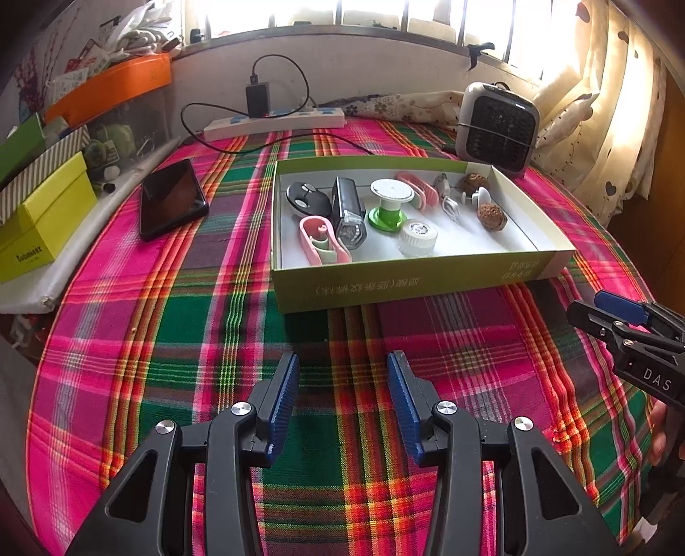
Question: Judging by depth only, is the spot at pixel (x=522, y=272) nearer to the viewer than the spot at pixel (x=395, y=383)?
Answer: No

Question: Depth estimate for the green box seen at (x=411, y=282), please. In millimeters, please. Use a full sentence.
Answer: The distance between the camera and the green box seen at (x=411, y=282) comes out to 148 millimeters.

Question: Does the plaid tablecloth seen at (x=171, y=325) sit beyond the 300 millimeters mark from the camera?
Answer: No

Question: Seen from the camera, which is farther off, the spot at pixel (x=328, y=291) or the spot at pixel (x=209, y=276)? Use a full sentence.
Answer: Of the spot at pixel (x=328, y=291) and the spot at pixel (x=209, y=276), the one with the larger depth is the spot at pixel (x=209, y=276).

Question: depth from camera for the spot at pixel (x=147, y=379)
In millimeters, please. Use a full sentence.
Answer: In this image, the depth of the spot at pixel (x=147, y=379) is roughly 119 millimeters.

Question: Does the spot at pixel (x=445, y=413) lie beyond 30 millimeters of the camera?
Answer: Yes

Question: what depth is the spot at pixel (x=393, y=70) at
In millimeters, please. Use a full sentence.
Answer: From the lens, the spot at pixel (x=393, y=70) is about 409 millimeters away.

